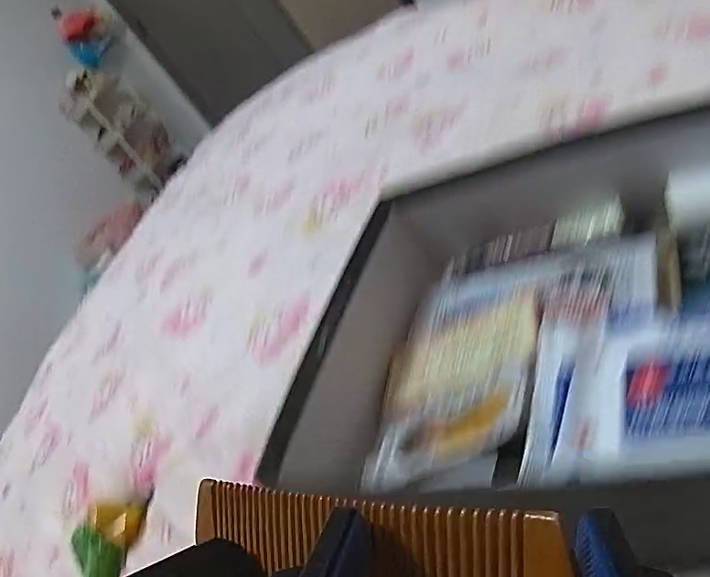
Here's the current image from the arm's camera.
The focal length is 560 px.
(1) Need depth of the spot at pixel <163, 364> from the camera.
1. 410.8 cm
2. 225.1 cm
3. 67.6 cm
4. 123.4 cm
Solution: 3
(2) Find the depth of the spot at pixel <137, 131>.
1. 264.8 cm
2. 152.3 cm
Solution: 1
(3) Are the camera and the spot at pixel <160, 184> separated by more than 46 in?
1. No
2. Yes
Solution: 2
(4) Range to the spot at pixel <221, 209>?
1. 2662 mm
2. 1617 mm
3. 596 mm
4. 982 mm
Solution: 4
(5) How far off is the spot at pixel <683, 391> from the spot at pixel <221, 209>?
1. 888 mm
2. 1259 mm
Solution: 1
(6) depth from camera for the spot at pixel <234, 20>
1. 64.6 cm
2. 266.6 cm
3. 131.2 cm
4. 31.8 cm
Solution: 2
